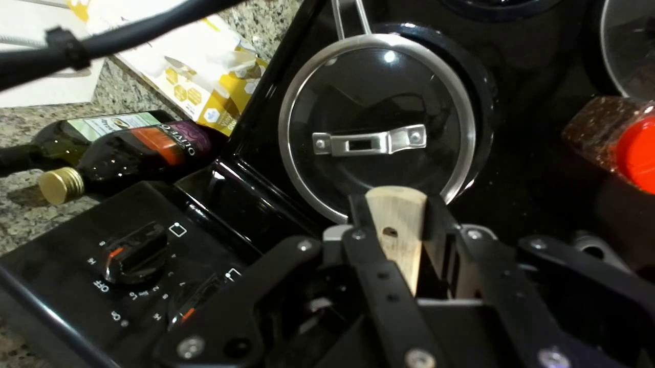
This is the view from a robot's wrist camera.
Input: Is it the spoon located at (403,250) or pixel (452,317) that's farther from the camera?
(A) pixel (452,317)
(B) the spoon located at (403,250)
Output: B
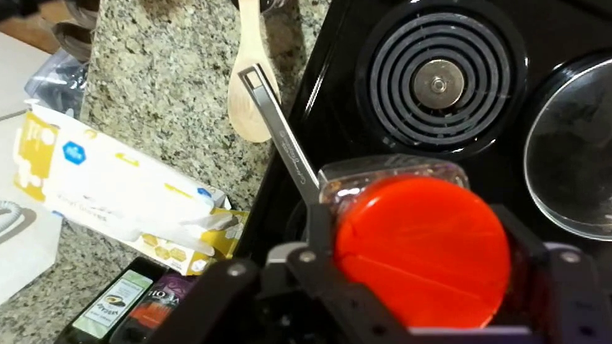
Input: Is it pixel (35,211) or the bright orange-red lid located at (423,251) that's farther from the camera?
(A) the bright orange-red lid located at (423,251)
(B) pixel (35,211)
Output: B
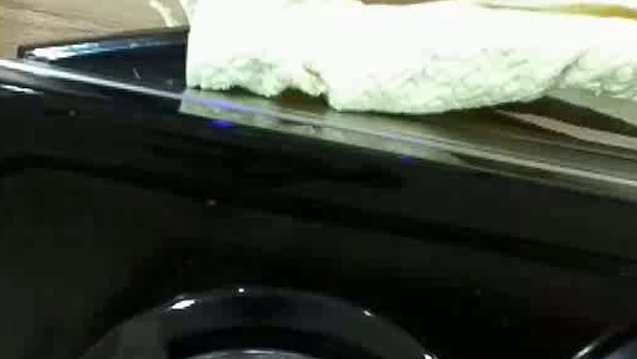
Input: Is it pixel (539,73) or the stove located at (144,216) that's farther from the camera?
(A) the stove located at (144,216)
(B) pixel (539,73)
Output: B
